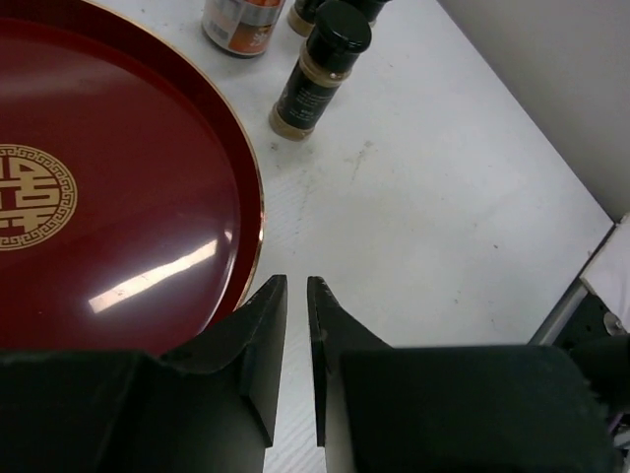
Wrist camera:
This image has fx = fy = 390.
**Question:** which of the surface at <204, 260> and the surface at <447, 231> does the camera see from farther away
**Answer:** I think the surface at <447, 231>.

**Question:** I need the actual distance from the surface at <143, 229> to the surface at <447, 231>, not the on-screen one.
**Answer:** My estimate is 26.7 cm.

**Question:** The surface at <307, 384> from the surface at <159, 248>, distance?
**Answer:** ~13.3 cm

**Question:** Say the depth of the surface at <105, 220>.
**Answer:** It's 24.3 cm away.

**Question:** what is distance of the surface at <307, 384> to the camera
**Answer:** Looks like 25.7 cm.

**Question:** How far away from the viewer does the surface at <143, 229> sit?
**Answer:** It's about 25.1 cm away.

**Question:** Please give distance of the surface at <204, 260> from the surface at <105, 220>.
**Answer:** ~6.7 cm

